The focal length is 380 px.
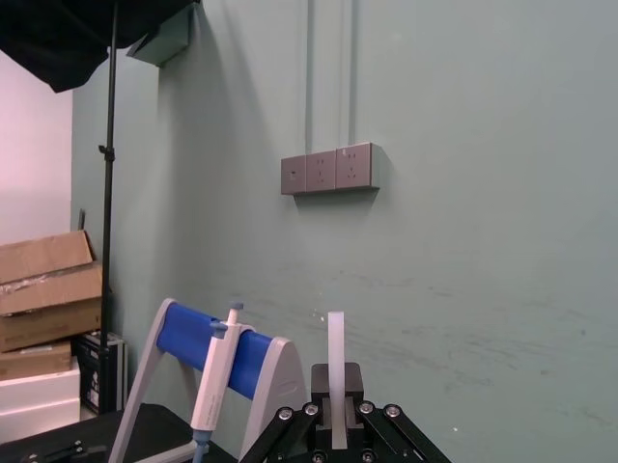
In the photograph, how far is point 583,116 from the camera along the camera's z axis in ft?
1.75

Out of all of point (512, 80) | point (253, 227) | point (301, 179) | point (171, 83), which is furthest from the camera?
point (171, 83)

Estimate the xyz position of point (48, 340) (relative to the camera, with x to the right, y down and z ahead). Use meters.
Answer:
(-1.112, 0.436, 1.585)

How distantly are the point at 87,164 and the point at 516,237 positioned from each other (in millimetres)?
2225

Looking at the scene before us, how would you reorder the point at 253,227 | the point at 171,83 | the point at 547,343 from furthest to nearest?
the point at 171,83 → the point at 253,227 → the point at 547,343

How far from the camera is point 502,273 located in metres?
0.60

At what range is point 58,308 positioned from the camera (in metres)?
1.58

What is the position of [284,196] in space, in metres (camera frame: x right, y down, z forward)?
(-0.071, -0.104, 0.956)

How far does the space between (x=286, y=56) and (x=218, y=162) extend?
0.38 meters

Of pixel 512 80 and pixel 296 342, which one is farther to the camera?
pixel 296 342

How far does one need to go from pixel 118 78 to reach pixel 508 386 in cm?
194.7

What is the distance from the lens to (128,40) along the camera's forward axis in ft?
3.75

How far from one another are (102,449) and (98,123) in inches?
78.19

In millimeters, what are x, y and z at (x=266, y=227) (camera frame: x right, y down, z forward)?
(-123, -28, 1004)

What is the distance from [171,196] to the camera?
1373mm

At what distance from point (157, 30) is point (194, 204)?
0.58 metres

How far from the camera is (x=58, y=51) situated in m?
1.04

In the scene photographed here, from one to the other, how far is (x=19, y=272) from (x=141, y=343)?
0.57m

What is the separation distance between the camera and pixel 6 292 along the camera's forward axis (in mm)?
1457

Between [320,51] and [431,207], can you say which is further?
[320,51]

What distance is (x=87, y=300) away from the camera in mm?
1642

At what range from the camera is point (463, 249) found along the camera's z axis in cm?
64.6

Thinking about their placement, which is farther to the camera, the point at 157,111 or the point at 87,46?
the point at 157,111
